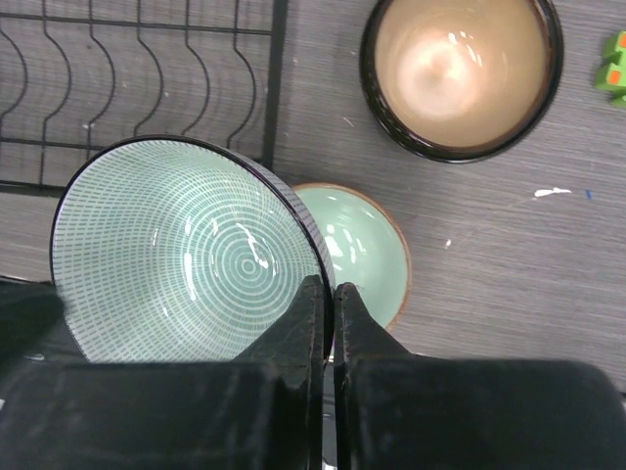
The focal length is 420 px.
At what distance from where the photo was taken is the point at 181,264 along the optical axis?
18.7 cm

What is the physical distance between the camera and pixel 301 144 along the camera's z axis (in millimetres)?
334

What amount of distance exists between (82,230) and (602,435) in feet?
0.57

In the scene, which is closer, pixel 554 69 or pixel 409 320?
pixel 554 69

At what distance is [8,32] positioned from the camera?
13.62 inches

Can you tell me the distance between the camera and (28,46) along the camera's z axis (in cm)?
34.6

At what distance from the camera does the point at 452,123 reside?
0.956 ft

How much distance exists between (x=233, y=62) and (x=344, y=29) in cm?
8.8

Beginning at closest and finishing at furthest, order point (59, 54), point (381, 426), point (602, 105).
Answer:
point (381, 426) → point (602, 105) → point (59, 54)

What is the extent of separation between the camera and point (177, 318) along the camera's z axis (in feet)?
0.62

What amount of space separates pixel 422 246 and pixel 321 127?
123mm

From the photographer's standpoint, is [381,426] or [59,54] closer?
[381,426]

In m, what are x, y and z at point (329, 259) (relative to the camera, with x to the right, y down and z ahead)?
(0.006, 0.008, 0.141)

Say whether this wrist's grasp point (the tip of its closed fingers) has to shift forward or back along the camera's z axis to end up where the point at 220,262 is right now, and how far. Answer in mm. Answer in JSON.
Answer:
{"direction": "forward", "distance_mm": 35}

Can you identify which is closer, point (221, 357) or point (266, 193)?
point (266, 193)

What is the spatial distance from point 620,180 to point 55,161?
450 millimetres

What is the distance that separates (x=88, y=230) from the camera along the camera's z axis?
0.17 metres

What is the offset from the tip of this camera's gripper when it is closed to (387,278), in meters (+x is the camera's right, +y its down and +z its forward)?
(0.045, 0.010, 0.143)

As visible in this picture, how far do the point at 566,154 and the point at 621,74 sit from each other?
6.3cm

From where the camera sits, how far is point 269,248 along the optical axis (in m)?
0.17

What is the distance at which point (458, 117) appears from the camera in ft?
0.96

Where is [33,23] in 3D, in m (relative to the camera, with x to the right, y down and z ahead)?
(-0.217, -0.164, 0.343)

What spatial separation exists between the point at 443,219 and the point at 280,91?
162 millimetres

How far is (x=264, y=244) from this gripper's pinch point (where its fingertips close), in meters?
0.04

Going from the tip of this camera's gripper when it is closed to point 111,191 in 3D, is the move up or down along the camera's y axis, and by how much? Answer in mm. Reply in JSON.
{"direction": "up", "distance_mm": 36}

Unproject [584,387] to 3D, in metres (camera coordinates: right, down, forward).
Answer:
(0.022, 0.012, 0.032)

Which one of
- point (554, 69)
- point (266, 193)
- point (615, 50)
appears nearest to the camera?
point (266, 193)
